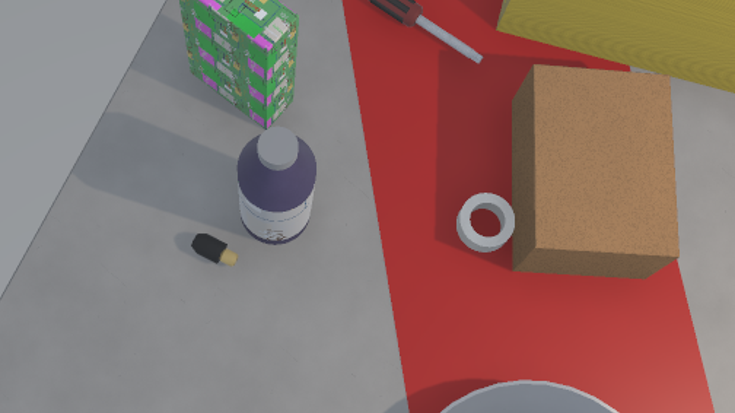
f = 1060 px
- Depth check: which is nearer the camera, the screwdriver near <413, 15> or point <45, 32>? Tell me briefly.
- The screwdriver near <413, 15> sits closer.
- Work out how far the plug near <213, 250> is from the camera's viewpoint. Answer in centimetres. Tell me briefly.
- It's roughly 90.8 centimeters from the lens.
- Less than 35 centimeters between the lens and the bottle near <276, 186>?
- nope
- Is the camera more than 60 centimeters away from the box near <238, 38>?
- yep
